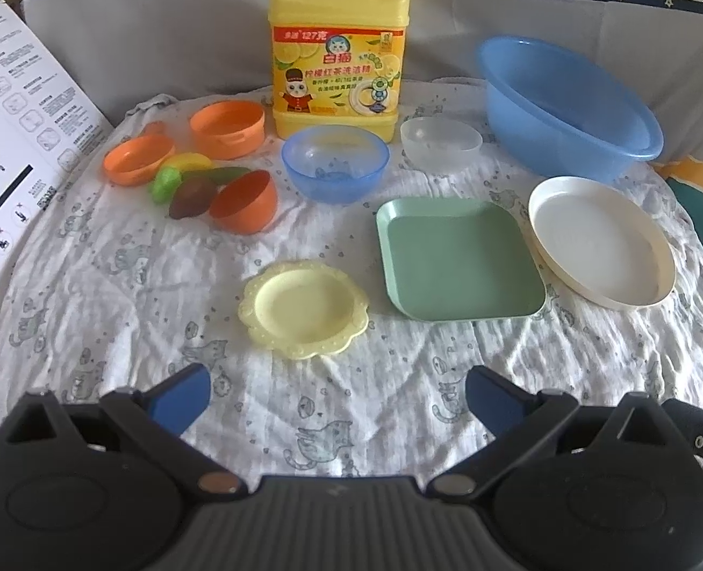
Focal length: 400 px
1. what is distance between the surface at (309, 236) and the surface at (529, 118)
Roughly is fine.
11 inches
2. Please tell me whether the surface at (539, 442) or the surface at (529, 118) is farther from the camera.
the surface at (529, 118)
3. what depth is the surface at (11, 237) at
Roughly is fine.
14 inches
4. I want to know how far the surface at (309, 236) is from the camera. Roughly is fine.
14 inches
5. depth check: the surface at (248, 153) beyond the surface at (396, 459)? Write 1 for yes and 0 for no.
1
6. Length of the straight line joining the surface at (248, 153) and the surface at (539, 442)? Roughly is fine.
17 inches
